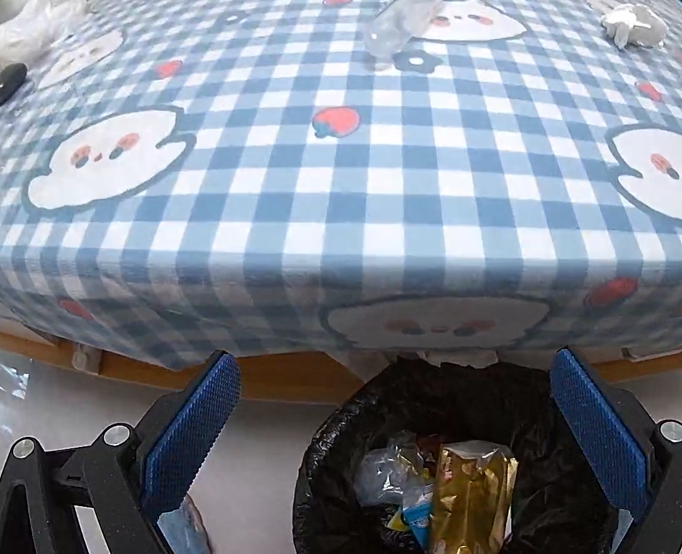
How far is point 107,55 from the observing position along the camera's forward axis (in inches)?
9.97

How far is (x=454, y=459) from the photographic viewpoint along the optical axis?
37.6cm

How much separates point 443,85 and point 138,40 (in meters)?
0.267

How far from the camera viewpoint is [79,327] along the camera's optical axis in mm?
203

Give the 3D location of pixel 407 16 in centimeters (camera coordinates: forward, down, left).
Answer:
(21.6, -17.6, -4.0)

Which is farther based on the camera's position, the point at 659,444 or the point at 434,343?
the point at 434,343

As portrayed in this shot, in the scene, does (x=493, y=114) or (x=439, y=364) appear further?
(x=439, y=364)

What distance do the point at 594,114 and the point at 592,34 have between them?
0.136 metres

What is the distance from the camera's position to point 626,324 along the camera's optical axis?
0.551 feet

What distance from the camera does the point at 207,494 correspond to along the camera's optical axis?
50.3 cm

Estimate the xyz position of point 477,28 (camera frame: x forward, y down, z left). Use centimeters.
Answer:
(22.3, -17.8, -9.3)

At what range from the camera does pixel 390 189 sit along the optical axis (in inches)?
6.05

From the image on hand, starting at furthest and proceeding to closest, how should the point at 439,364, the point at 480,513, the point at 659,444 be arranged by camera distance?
the point at 480,513
the point at 439,364
the point at 659,444

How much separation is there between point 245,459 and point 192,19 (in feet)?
1.827

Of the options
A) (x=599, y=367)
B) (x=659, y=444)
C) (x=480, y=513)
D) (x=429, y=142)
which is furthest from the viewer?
(x=599, y=367)

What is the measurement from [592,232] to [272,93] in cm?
17.5

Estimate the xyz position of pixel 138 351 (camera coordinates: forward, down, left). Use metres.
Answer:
(0.219, 0.048, 0.129)

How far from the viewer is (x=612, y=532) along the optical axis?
221mm

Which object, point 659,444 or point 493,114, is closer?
point 659,444

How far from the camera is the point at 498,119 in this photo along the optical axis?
172mm

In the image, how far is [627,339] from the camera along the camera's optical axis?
0.191 metres

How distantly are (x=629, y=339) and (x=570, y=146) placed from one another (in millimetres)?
128

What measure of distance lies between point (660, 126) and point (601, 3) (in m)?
0.242
